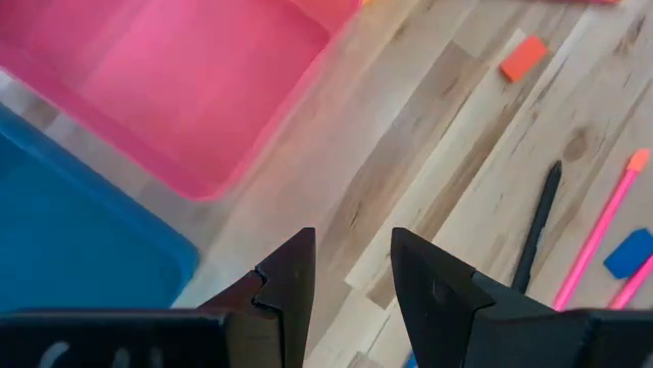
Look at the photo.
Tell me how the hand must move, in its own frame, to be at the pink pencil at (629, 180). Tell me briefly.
Move 26.5 cm right, 4.1 cm down and 18.9 cm forward.
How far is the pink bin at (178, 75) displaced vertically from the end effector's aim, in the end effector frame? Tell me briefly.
Should be 5.0 cm up.
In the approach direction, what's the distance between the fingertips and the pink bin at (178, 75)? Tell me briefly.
Something like 19.0 cm.
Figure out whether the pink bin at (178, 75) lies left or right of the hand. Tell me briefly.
Confirmed: left.
